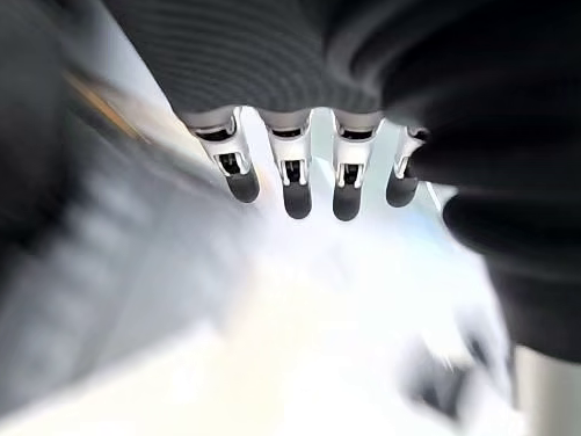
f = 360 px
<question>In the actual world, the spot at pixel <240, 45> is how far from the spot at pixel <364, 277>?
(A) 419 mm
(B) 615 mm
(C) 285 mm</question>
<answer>B</answer>
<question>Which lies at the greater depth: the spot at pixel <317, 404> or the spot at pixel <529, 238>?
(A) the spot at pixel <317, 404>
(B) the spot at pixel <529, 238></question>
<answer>A</answer>
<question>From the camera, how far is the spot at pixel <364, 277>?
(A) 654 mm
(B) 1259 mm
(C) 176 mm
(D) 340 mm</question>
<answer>A</answer>
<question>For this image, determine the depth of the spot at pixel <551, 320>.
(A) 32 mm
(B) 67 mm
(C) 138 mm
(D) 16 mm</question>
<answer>B</answer>
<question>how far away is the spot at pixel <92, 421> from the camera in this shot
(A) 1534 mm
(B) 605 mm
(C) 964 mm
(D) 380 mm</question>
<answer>B</answer>
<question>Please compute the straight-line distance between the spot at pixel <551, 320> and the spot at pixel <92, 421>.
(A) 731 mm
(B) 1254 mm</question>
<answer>A</answer>
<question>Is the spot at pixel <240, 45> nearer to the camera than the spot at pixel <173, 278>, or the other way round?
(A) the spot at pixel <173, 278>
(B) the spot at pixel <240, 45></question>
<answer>B</answer>
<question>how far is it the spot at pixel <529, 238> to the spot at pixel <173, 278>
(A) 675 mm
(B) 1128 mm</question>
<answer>A</answer>
